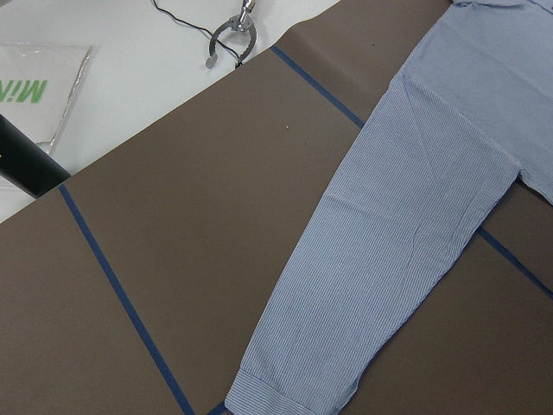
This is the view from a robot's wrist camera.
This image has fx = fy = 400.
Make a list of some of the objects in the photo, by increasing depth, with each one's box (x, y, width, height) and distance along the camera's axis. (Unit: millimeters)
1. blue striped shirt: [226, 0, 327, 415]; 566 mm
2. black cylindrical object: [0, 115, 70, 82]; 640 mm
3. metal ring clamp: [206, 15, 51, 53]; 816 mm
4. clear plastic bag: [0, 42, 92, 180]; 853 mm

